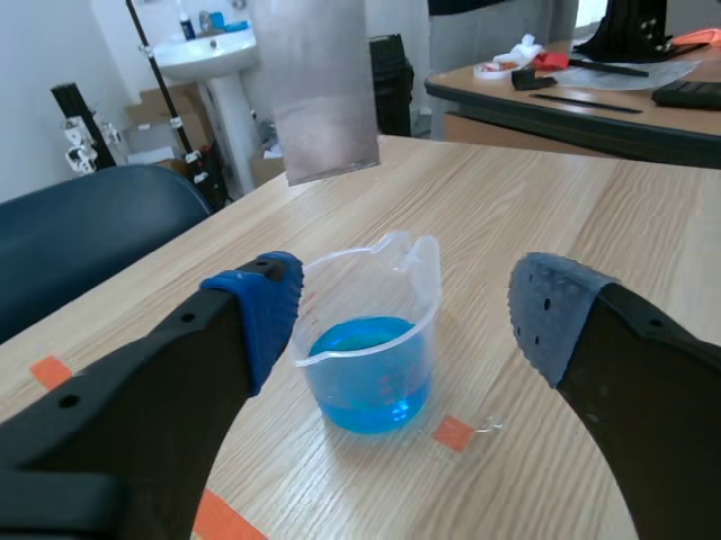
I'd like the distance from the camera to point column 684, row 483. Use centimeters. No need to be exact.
Approximately 8 cm.

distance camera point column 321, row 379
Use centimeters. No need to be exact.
About 23 cm from the camera.

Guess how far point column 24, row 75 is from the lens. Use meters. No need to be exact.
That's 1.65 m.

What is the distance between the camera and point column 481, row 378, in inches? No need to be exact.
Somewhere near 12 in.

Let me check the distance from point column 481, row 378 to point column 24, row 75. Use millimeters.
I get 2088 mm.

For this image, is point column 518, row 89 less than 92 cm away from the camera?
yep

